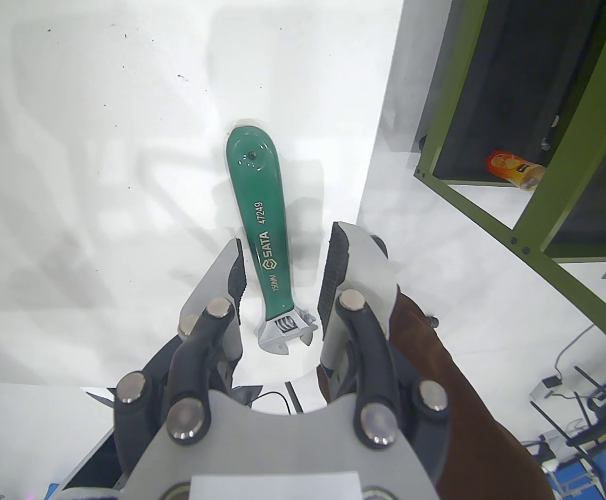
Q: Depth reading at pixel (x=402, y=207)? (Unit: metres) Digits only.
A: 0.861
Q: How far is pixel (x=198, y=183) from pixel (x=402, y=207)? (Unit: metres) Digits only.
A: 0.843
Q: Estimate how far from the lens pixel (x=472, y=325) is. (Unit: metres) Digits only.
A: 1.322
